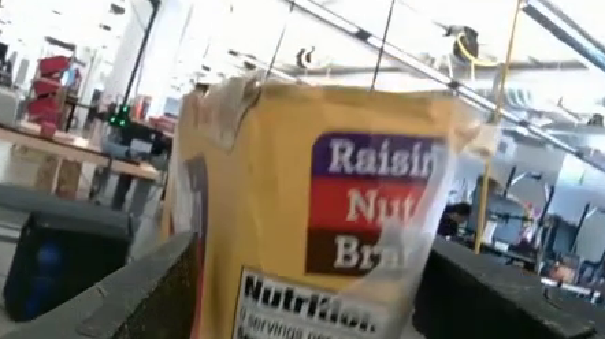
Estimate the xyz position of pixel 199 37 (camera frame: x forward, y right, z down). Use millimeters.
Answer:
(3924, -934, -1185)

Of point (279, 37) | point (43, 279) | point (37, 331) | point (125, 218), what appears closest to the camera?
point (37, 331)

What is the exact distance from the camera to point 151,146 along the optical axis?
108.84 inches

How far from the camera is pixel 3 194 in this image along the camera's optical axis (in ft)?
7.08

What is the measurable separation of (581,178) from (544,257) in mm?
950

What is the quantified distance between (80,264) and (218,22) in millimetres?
2619

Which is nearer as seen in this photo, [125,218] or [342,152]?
[342,152]

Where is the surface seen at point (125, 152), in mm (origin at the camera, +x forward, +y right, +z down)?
(2506, -1039, -100)

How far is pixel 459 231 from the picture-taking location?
444.2cm

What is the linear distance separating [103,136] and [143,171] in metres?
0.41

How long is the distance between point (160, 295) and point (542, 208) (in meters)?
5.41

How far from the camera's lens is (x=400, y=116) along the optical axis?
79mm

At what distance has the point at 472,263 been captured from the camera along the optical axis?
86 mm

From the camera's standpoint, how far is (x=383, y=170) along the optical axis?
0.260 feet

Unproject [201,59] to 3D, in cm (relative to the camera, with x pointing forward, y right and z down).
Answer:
(398.7, -92.3, -100.4)

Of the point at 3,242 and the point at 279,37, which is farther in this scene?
the point at 279,37

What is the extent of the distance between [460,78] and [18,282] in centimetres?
445.5

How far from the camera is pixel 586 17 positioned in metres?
3.84

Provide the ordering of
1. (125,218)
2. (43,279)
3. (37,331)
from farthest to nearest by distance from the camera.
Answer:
(125,218) > (43,279) > (37,331)

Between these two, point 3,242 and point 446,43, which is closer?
point 3,242

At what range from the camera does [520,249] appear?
14.280 ft

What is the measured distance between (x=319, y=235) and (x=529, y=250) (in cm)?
483.9

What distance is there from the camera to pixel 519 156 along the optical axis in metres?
4.99
